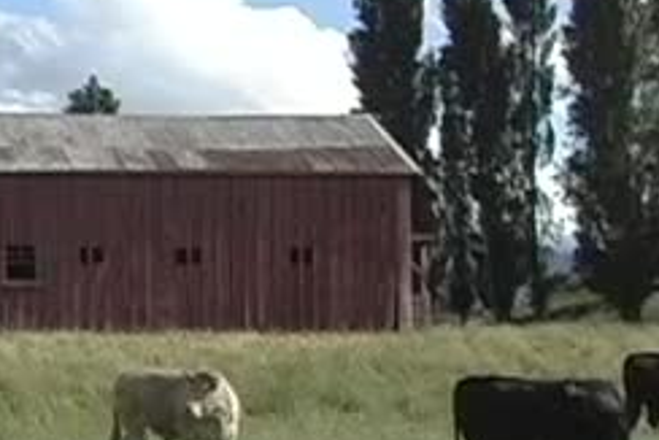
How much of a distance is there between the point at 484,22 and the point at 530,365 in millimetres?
34417

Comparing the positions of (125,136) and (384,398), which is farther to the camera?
(125,136)

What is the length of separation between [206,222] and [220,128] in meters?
4.34

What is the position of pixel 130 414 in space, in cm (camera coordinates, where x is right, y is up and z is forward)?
(-220, -216, 2376)

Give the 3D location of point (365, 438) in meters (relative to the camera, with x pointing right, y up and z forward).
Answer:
(0.39, -2.37, 23.36)

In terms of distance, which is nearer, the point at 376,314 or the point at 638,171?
the point at 376,314

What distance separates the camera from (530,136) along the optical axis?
2582 inches

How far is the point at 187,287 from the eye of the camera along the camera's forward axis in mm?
48286

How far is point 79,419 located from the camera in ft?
92.9

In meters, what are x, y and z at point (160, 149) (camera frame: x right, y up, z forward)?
(-3.94, 1.64, 50.16)

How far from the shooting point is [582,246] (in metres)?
60.7

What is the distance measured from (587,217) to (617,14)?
642 cm

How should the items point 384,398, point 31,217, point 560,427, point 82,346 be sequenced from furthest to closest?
1. point 31,217
2. point 82,346
3. point 384,398
4. point 560,427

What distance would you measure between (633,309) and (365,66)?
13.8 metres

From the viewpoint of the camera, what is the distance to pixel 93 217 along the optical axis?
48165 mm

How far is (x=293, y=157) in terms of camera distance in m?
50.5

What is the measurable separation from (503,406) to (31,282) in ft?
97.9

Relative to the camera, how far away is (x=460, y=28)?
222ft

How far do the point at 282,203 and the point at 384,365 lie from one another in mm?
16700

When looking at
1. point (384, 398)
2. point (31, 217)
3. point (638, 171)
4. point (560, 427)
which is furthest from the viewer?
point (638, 171)

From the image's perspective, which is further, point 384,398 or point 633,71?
point 633,71

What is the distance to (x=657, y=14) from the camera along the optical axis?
63482mm

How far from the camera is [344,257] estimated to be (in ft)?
163
